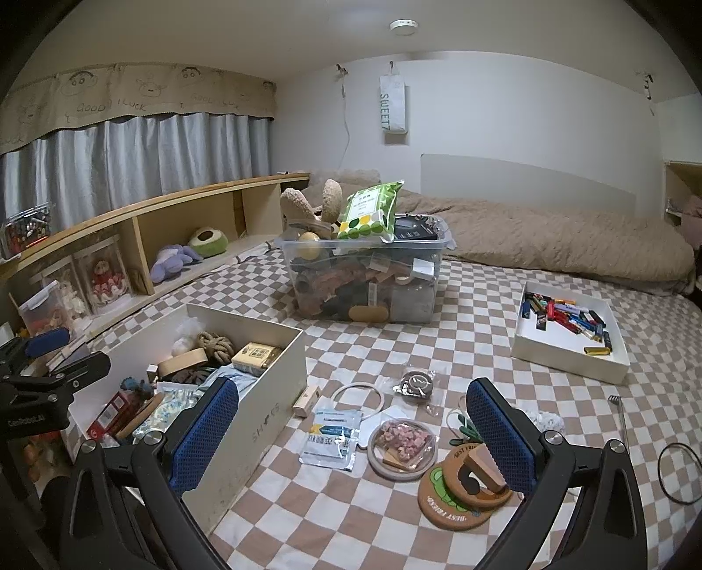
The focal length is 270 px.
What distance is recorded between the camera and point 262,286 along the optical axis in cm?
78.5

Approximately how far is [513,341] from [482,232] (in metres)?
0.592

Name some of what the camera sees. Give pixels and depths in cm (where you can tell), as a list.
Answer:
- brown-and-white checked bedspread (439, 351): 49.4 cm
- white-and-blue foil sachet (331, 439): 31.8 cm
- thin white ring (358, 395)

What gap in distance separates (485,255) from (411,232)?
491mm

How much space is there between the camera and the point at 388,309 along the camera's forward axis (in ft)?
1.988

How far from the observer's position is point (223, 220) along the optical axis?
1.159 metres

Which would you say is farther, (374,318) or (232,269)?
(232,269)

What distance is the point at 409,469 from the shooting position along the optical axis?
0.271 meters

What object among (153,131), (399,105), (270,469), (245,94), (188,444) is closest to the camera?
(188,444)

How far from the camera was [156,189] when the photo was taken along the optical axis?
84.7 centimetres

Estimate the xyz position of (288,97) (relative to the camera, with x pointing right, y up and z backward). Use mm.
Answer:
(-381, 1191, -1222)

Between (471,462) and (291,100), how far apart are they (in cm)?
174.1

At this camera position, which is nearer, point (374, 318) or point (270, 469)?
point (270, 469)

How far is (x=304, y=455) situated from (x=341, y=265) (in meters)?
0.383

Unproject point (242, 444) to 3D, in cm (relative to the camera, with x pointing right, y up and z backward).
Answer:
(-12.2, -15.7, -25.1)

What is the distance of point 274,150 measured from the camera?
55.37 inches

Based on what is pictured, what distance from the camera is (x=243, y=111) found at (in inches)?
43.16

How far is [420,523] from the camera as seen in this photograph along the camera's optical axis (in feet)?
0.682
